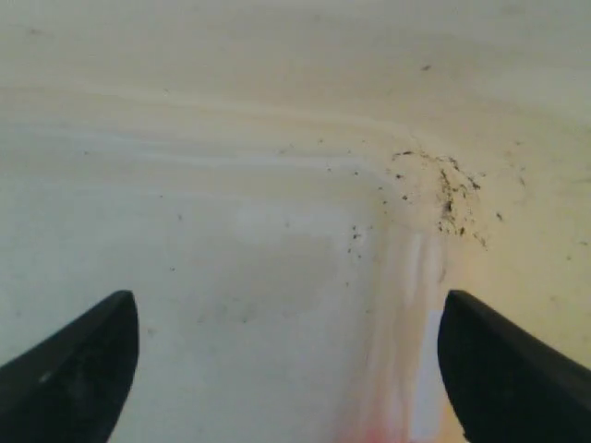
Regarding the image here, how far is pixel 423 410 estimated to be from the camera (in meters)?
0.171

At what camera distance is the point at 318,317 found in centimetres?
17.5

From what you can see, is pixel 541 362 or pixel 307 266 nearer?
pixel 541 362

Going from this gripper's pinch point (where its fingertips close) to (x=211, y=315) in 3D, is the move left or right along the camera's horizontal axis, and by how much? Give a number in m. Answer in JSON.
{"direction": "left", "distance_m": 0.030}

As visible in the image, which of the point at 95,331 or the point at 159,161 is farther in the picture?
the point at 159,161

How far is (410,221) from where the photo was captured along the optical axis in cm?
18.2

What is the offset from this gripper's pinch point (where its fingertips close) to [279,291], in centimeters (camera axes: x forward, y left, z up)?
(5.2, 0.5, -0.3)

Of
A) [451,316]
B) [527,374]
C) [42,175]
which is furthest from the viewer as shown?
[42,175]

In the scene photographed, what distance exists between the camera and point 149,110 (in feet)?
0.545

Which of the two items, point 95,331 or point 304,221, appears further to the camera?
point 304,221

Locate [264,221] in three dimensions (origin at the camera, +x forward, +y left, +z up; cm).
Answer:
(17.1, 1.1, -0.8)

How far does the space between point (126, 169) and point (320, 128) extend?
7.3 centimetres

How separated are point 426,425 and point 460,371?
7.6 cm

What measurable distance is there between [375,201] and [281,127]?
47 millimetres

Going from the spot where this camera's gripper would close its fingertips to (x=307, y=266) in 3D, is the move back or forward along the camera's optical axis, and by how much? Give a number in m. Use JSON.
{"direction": "forward", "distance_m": 0.054}

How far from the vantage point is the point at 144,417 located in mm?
163

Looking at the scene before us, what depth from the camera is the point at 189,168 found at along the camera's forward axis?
167 millimetres

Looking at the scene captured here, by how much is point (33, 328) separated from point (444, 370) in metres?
0.133

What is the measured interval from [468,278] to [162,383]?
0.123m

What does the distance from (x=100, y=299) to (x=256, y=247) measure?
5.7cm

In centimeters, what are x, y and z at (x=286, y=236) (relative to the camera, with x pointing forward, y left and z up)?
(17.3, 0.3, -1.4)

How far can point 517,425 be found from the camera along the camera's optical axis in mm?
85

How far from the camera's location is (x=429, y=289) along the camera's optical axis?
0.180m

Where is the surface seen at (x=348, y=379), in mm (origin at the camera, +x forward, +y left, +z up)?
(177, -21, -70)

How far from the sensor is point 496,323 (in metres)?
0.099

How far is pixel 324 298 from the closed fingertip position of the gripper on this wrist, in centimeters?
5.7

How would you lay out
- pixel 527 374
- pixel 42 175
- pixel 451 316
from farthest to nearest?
pixel 42 175
pixel 451 316
pixel 527 374
